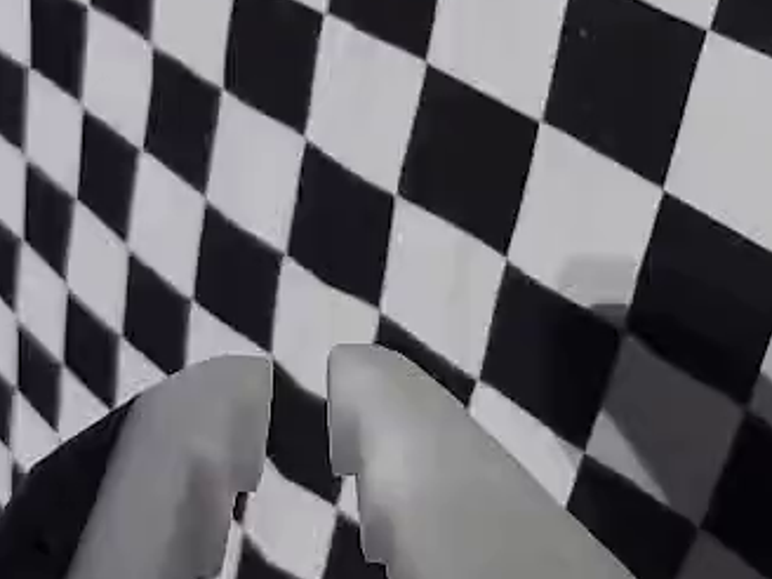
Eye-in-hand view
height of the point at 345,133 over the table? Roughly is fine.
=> around 0 cm
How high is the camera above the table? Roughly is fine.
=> around 13 cm
